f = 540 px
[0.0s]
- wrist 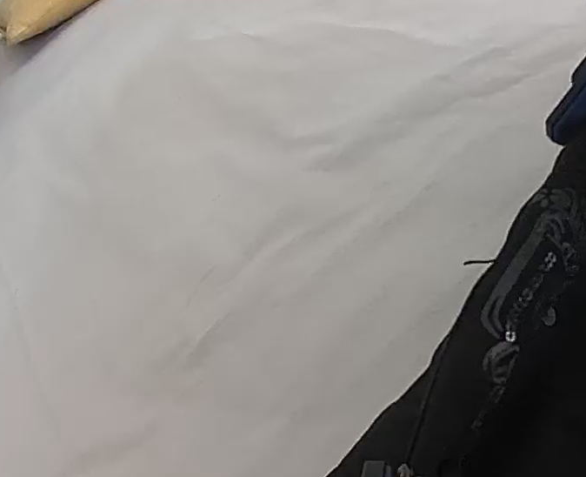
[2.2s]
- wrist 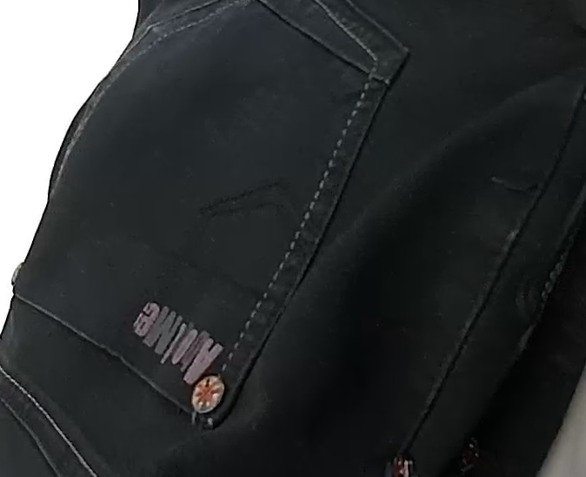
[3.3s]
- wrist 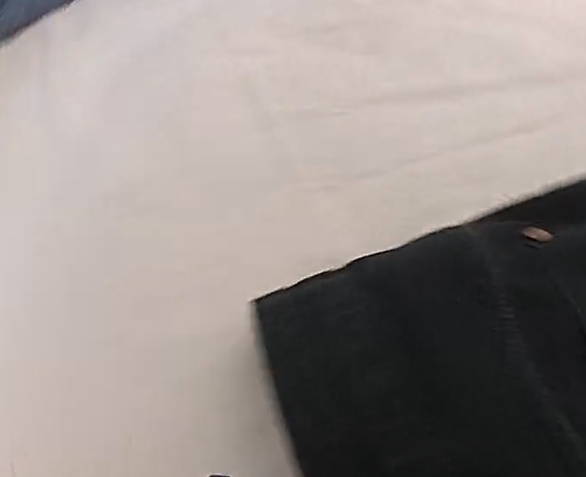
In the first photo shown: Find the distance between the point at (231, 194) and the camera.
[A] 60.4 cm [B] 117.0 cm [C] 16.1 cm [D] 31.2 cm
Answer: [D] 31.2 cm
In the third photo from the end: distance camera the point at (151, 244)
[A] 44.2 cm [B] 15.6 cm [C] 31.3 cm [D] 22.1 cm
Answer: [C] 31.3 cm
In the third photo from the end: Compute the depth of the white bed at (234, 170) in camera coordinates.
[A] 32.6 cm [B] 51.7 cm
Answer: [A] 32.6 cm
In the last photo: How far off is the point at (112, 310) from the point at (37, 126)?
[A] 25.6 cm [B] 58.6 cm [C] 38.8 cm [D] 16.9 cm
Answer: [A] 25.6 cm
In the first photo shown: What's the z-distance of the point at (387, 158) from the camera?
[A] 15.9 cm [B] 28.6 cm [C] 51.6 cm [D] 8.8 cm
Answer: [B] 28.6 cm
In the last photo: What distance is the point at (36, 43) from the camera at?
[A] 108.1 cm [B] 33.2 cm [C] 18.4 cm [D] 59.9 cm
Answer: [D] 59.9 cm
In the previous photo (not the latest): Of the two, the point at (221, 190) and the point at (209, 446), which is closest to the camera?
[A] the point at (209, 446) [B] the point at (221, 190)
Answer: [A] the point at (209, 446)
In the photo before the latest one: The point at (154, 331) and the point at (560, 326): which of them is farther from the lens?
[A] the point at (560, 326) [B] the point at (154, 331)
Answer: [B] the point at (154, 331)
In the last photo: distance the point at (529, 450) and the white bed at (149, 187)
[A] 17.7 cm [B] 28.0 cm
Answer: [B] 28.0 cm
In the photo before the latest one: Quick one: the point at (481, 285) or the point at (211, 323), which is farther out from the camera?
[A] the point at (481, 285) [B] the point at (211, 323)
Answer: [B] the point at (211, 323)
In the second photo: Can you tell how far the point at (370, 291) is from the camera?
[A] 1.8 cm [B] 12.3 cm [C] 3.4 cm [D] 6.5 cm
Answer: [B] 12.3 cm
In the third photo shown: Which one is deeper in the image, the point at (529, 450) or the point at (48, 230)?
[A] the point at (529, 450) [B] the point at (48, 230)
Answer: [B] the point at (48, 230)
